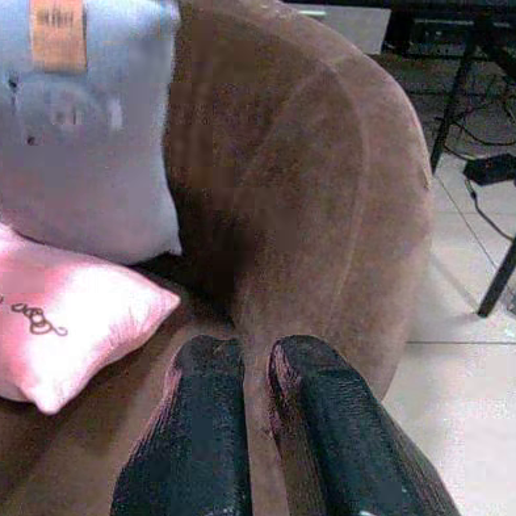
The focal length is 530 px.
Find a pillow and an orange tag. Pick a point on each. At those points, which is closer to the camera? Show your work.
Pillow: at (16, 317), depth ≈ 52.7 cm
Orange tag: at (59, 47), depth ≈ 41.7 cm
Comparison: 41.7 < 52.7
Closer to the camera: orange tag
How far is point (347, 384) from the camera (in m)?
0.076
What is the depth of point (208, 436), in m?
0.066
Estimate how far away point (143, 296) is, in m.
0.620
